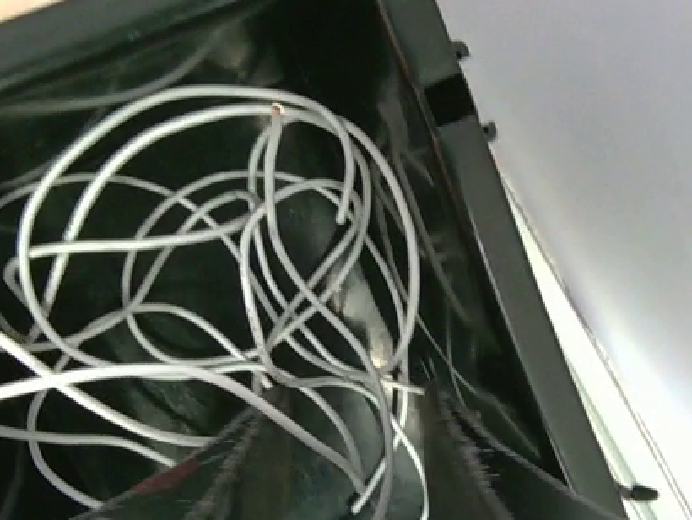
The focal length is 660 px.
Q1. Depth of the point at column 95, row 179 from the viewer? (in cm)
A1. 17.0 centimeters

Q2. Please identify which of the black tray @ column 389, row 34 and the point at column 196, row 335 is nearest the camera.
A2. the black tray @ column 389, row 34

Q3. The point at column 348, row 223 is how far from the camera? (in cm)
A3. 18.2 centimeters

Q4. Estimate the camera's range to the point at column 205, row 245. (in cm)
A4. 17.8 centimeters

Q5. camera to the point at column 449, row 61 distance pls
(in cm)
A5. 11.0 centimeters

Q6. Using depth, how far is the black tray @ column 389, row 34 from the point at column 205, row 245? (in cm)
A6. 8.9 centimeters

